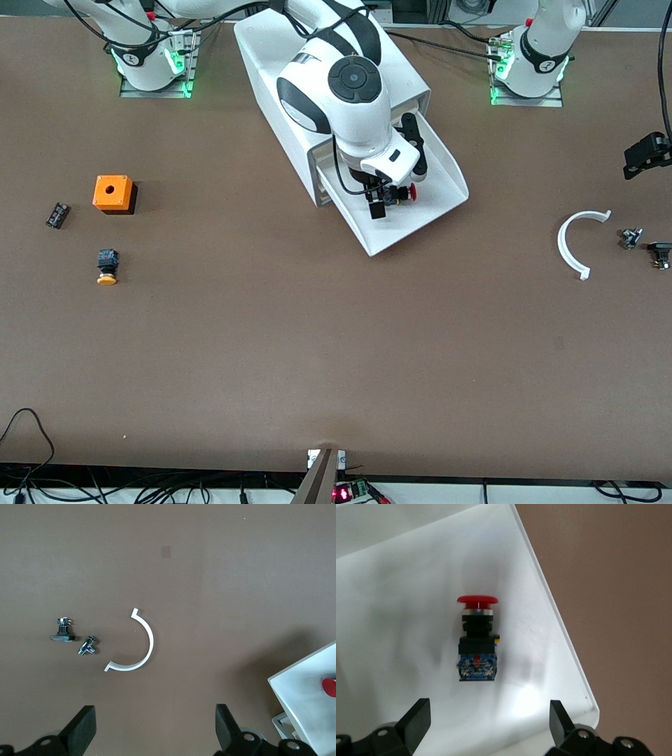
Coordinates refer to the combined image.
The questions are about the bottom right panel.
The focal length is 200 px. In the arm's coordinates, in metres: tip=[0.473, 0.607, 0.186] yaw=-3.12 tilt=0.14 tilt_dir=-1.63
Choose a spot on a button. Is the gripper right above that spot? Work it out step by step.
Button: pixel (476, 639)
Where the gripper would land: (493, 688)
Gap right in the image ≈ -0.014 m
Gap up in the image ≈ 0.052 m
Image right, in the arm's axes = (cos(yaw), sin(yaw)) = (cos(-3.12), sin(-3.12)) = (-1.000, -0.022)
Image up, in the arm's axes = (-sin(yaw), cos(yaw)) = (0.022, -1.000)
Move = gap right * image right + gap up * image up = -0.014 * (-1.000, -0.022) + 0.052 * (0.022, -1.000) = (0.015, -0.052) m
Goal = tip + move = (0.473, 0.607) + (0.015, -0.052) = (0.488, 0.555) m
Distance to move = sqrt(0.015^2 + (-0.052)^2) = 0.054 m
Lined up (within 0.02 m)? 0.054 >= 0.02, so no
